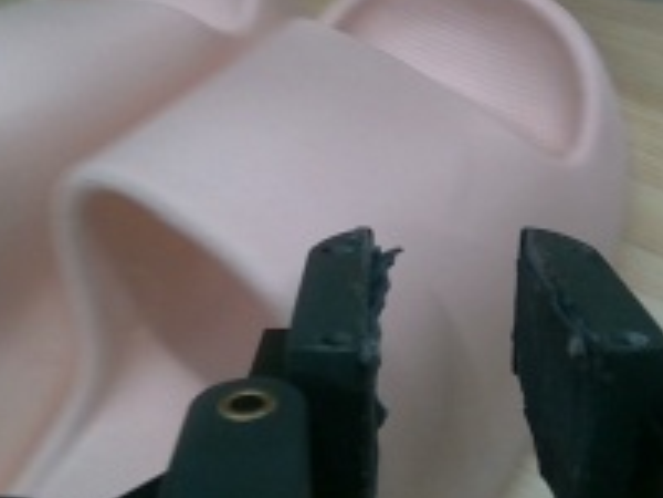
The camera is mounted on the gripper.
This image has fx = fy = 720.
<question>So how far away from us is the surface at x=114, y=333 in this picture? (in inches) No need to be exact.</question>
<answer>Looks like 7 in.</answer>
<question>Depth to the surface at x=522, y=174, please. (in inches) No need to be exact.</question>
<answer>I'd say 6 in.</answer>
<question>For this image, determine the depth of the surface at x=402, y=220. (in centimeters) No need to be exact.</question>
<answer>Roughly 14 cm from the viewpoint.</answer>
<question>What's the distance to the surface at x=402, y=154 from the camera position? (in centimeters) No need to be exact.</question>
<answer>About 15 cm from the camera.</answer>
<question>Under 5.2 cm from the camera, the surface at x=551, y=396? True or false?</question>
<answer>False</answer>
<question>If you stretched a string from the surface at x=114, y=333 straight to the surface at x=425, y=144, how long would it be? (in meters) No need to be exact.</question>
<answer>That's roughly 0.09 m.</answer>
